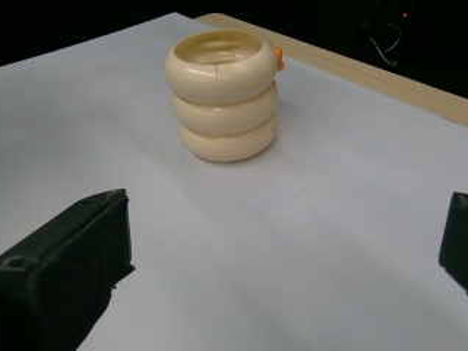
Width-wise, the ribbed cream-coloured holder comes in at 9.3 cm.
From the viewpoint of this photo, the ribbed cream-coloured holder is 27.1 cm away.
